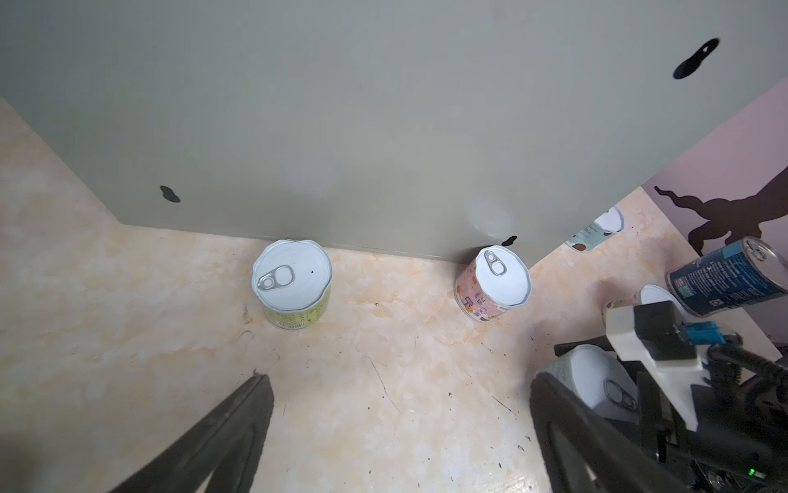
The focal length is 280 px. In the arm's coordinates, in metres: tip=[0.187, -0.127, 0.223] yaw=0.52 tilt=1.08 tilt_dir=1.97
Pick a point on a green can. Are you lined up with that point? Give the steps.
Green can: pixel (292, 284)
Spot straight below the gripper: (347, 421)
Offset right in the picture ≈ -0.068 m
Offset up in the picture ≈ 0.103 m
Picture right, in the arm's axes = (cos(yaw), sin(yaw)) = (cos(0.52), sin(0.52)) = (0.868, 0.497)
Picture up, in the arm's axes = (-sin(yaw), cos(yaw)) = (-0.497, 0.868)
Move = offset right · picture right + offset up · picture up = -0.068 · (0.868, 0.497) + 0.103 · (-0.497, 0.868) = (-0.110, 0.056) m
New position = tip + move = (0.187, -0.127) + (-0.110, 0.056) = (0.077, -0.071) m
Distance to move = √((-0.110)² + 0.056²) = 0.123 m
Lined up (within 0.02 m)? 0.123 ≥ 0.02, so no
